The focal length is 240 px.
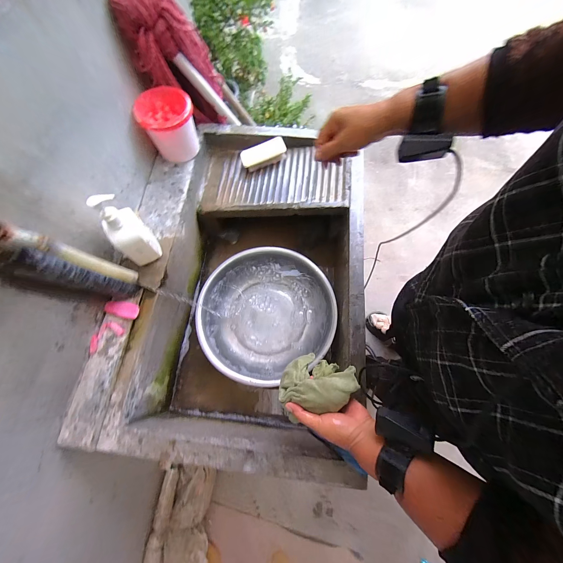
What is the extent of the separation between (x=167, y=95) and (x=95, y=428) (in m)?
0.786

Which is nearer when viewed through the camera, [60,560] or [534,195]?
[534,195]

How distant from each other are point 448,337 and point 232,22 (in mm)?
1512

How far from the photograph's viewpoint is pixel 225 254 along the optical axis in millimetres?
868

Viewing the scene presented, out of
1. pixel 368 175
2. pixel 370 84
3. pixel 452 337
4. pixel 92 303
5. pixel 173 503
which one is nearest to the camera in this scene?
pixel 452 337

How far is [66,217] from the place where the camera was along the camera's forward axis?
17.64 inches

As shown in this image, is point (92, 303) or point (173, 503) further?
point (173, 503)

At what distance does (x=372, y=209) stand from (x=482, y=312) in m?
1.413

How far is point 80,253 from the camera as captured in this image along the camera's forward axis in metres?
0.325

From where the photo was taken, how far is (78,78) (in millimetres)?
446

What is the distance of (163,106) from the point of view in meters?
0.637

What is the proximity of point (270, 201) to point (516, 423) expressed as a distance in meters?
0.636

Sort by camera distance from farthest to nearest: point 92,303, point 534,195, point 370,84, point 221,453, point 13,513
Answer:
point 370,84
point 13,513
point 92,303
point 221,453
point 534,195

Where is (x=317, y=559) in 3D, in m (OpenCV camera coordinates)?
(0.134, 1.034, 0.886)

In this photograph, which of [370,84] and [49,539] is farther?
[370,84]

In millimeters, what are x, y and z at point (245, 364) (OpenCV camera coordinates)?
(-99, 228, 654)

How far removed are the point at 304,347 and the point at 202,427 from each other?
1.001 feet

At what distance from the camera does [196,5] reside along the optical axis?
41.84 inches

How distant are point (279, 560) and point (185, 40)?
5.452ft

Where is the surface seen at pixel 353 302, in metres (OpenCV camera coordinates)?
(0.166, 0.048, 0.553)

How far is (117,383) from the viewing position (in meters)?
0.503

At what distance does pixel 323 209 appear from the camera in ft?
2.203

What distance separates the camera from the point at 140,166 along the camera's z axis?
2.068 ft
